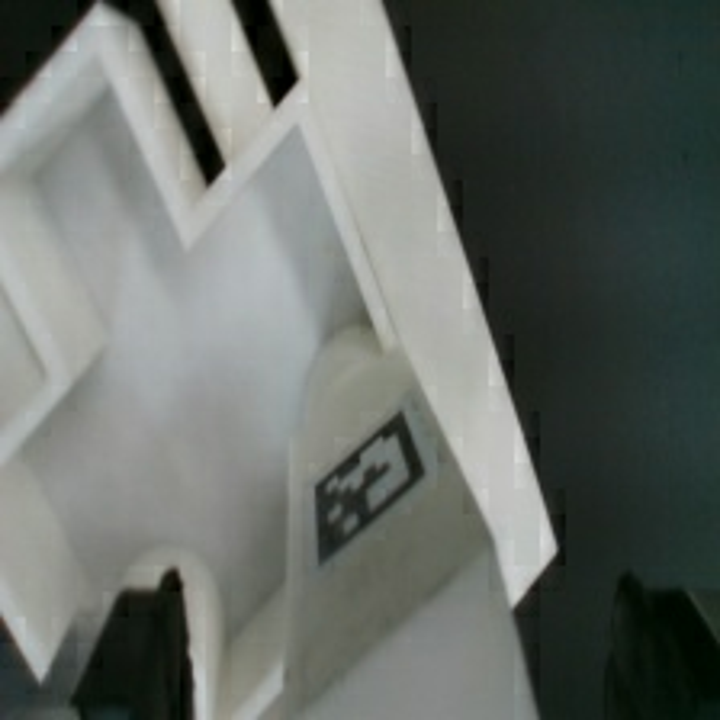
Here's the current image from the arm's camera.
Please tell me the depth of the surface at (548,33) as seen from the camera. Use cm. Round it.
15
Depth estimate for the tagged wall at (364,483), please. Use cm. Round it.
9
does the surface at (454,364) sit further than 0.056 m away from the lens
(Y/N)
Y
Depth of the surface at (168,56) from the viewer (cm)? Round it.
14
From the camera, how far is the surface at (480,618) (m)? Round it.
0.07
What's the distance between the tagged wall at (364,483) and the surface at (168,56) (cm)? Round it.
9
